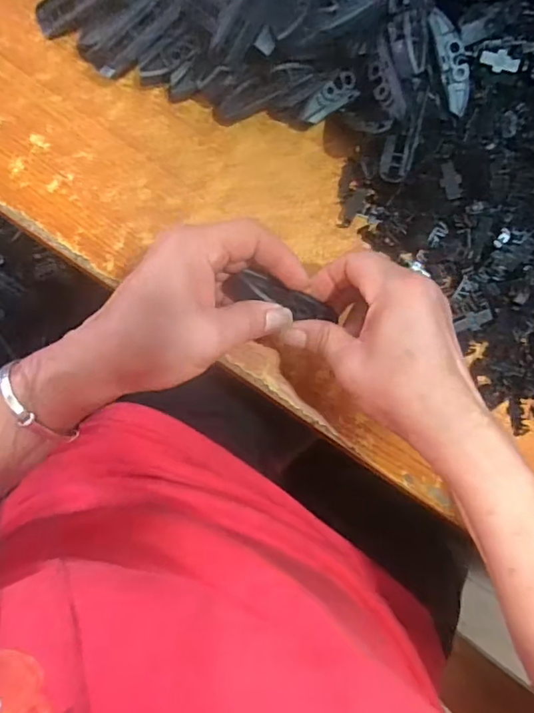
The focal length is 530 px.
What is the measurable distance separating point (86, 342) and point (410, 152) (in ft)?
0.842

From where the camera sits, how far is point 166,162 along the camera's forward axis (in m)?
0.381

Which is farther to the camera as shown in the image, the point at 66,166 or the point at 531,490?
the point at 66,166

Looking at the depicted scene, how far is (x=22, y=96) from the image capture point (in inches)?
14.59

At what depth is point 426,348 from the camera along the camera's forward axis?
0.270m

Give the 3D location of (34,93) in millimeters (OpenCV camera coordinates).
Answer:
(-164, -186, 373)

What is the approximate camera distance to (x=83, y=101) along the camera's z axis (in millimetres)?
379

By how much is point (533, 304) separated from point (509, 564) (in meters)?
0.194

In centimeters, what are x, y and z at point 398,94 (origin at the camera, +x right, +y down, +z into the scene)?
(8.7, -17.3, 34.9)

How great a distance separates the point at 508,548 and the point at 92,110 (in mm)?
385

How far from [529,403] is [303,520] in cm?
20.0

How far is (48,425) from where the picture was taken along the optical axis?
278 millimetres

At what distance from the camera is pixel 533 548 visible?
26.5 cm

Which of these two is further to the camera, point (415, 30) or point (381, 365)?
point (415, 30)

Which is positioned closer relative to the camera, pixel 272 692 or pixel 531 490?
pixel 272 692

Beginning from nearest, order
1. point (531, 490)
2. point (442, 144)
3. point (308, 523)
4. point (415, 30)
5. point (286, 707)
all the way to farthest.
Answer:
point (286, 707), point (531, 490), point (415, 30), point (442, 144), point (308, 523)

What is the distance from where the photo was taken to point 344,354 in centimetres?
29.4

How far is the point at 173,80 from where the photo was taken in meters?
0.371

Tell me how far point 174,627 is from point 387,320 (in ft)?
0.585

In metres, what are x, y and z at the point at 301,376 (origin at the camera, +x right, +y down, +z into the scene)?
(0.024, 0.014, 0.370)

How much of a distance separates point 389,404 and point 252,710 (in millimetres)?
150

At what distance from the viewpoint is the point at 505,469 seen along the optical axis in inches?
10.44

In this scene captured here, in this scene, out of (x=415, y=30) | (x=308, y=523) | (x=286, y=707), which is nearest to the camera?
(x=286, y=707)
